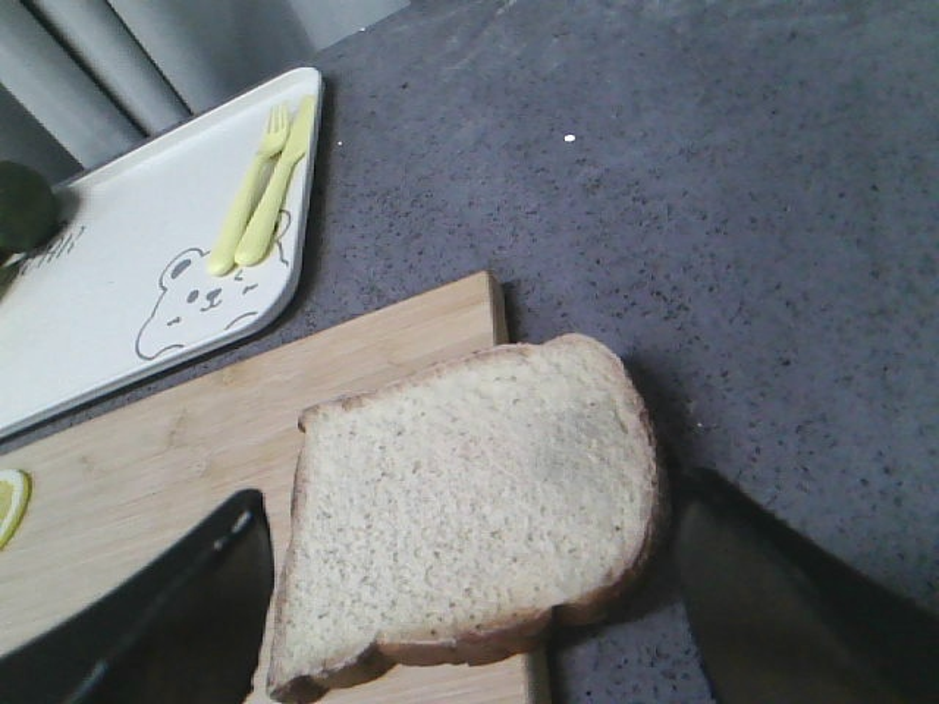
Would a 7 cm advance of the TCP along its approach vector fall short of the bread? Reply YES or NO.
YES
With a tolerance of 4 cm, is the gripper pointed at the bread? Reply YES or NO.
NO
